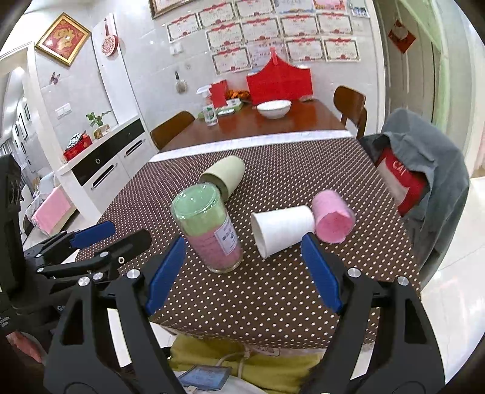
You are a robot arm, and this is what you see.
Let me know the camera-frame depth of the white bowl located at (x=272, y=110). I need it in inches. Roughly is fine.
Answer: 30 in
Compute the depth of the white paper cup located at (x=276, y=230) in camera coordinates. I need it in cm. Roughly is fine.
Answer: 25 cm
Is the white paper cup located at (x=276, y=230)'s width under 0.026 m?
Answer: no
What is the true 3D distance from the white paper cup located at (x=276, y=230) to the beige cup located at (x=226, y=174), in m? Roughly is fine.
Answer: 0.18 m
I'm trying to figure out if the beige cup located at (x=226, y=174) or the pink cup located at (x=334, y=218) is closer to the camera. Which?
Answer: the pink cup
